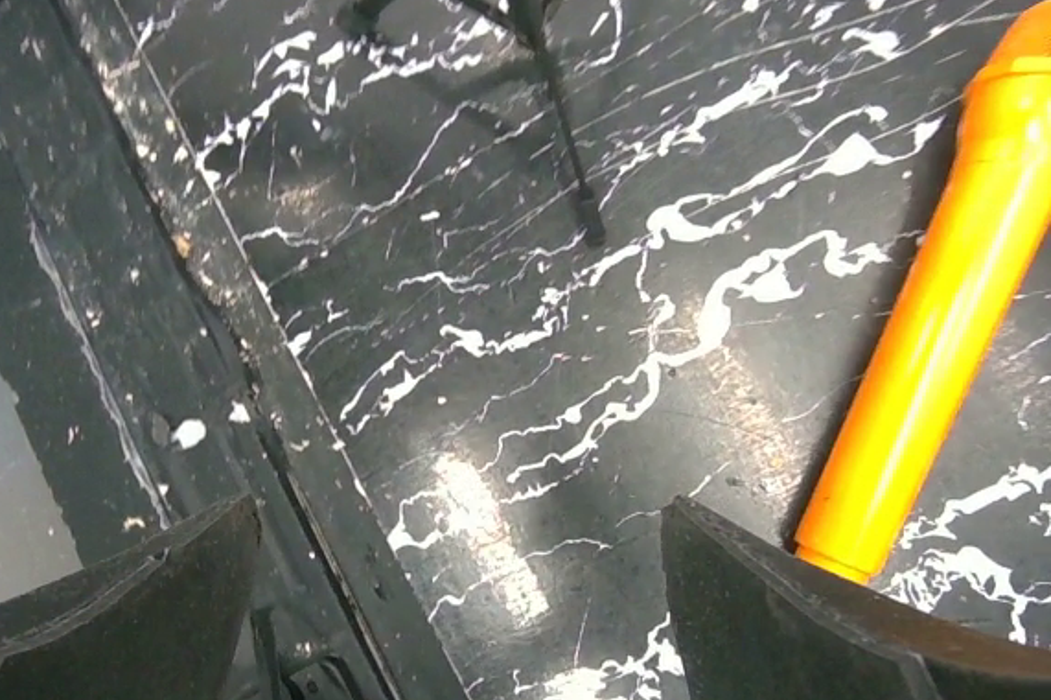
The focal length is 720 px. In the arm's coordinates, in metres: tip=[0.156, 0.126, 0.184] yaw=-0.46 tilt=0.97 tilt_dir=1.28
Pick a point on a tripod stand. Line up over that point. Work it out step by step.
Tripod stand: at (365, 10)
Spot straight below the gripper: (550, 496)
Error right in the picture ~ -0.089 m
Error up in the picture ~ 0.235 m
Picture right, in the arm's axes = (cos(yaw), sin(yaw)) = (cos(-0.46), sin(-0.46)) = (0.896, -0.444)
Picture up, in the arm's axes = (-sin(yaw), cos(yaw)) = (0.444, 0.896)
Move = error right * picture right + error up * picture up = -0.089 * (0.896, -0.444) + 0.235 * (0.444, 0.896) = (0.025, 0.250) m
Goal = tip + move = (0.156, 0.126) + (0.025, 0.250) = (0.181, 0.376) m
Length of the move = sqrt(0.025**2 + 0.250**2) = 0.251 m
Lined up before the move (within 0.02 m)? 0.251 >= 0.02, so no
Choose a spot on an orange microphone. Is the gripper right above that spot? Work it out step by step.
Orange microphone: at (991, 218)
Spot straight below the gripper: (550, 496)
Error right in the picture ~ 0.160 m
Error up in the picture ~ 0.099 m
Picture right, in the arm's axes = (cos(yaw), sin(yaw)) = (cos(-0.46), sin(-0.46)) = (0.896, -0.444)
Picture up, in the arm's axes = (-sin(yaw), cos(yaw)) = (0.444, 0.896)
Move = error right * picture right + error up * picture up = 0.160 * (0.896, -0.444) + 0.099 * (0.444, 0.896) = (0.187, 0.018) m
Goal = tip + move = (0.156, 0.126) + (0.187, 0.018) = (0.343, 0.144) m
Length of the move = sqrt(0.187**2 + 0.018**2) = 0.188 m
Lined up (within 0.02 m)? 0.188 >= 0.02, so no
